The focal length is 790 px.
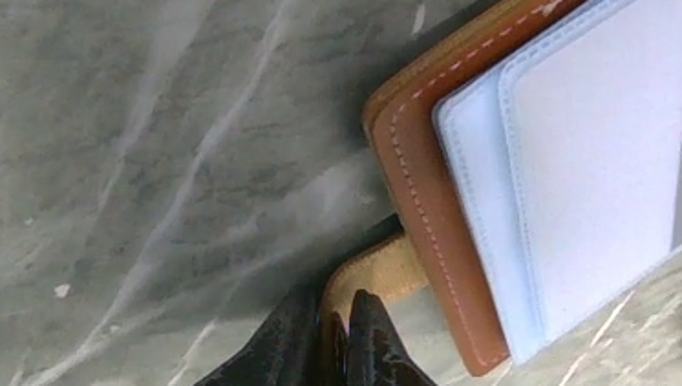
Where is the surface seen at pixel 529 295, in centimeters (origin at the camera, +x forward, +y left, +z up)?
(16.2, -3.9, -2.1)

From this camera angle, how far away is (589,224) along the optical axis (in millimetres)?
155

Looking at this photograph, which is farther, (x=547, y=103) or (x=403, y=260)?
(x=403, y=260)

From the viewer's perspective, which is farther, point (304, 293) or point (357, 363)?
point (304, 293)

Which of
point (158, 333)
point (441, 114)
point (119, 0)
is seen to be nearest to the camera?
point (119, 0)

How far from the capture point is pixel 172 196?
119mm

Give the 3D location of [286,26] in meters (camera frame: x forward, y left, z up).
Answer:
(0.107, 0.007, 0.022)

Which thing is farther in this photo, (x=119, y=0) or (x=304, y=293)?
(x=304, y=293)

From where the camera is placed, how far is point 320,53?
0.370ft

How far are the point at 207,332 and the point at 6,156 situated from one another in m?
0.056

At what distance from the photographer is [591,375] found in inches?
9.87

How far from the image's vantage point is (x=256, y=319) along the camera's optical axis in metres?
0.149

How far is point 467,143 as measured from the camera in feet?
0.398

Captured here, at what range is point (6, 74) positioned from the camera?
0.094 meters

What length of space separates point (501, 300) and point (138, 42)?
9.2cm

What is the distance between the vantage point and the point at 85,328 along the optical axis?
130 millimetres

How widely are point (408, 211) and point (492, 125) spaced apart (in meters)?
0.021

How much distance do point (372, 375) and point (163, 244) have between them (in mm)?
43

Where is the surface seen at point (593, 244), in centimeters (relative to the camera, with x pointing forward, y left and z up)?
(16.0, -5.2, -1.1)

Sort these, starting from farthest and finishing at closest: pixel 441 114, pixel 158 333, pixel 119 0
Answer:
pixel 158 333, pixel 441 114, pixel 119 0

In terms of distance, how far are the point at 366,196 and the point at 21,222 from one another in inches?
2.23

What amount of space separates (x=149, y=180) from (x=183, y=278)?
2.4 cm

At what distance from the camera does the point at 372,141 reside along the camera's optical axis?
0.397 ft
